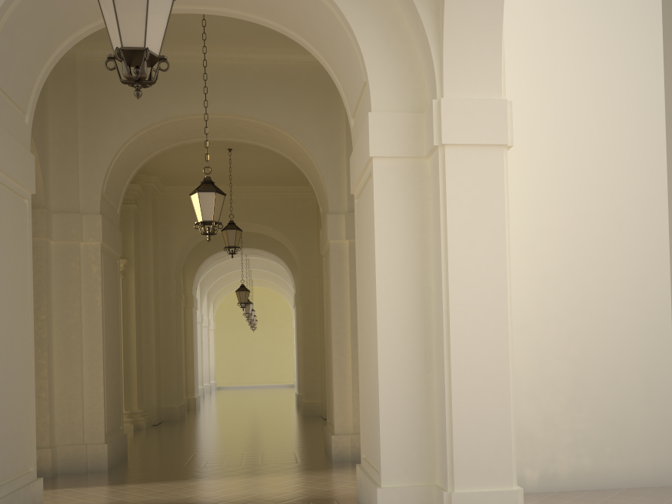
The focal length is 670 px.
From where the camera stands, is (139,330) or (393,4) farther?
(139,330)

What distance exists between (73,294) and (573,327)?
288 inches

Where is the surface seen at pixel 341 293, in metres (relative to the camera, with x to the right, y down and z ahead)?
(0.09, 0.68, 10.94)

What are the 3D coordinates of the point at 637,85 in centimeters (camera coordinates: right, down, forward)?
(369, -201, 859)

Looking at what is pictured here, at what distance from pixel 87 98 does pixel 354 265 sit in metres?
4.93

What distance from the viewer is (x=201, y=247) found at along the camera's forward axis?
2382 centimetres

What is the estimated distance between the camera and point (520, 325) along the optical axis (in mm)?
7970

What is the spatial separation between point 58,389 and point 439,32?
7558 millimetres

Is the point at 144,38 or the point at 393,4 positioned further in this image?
the point at 393,4

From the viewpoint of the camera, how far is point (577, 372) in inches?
313

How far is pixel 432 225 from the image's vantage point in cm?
653

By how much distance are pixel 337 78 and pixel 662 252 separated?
14.5 feet

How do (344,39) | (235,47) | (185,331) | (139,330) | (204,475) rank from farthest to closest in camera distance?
(185,331) → (139,330) → (235,47) → (204,475) → (344,39)

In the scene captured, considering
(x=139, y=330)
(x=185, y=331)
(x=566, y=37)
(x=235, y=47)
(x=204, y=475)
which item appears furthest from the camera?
(x=185, y=331)

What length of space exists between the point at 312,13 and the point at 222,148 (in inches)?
357

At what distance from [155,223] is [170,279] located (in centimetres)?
159

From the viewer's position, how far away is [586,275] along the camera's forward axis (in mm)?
8149

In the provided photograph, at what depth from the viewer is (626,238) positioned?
8.27m

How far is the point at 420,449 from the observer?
6240 millimetres

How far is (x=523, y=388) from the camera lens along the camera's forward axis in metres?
7.85

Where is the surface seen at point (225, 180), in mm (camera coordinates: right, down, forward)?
(-3004, -1921, 18837)

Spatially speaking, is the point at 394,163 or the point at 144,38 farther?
the point at 394,163

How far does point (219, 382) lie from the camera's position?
44627 mm
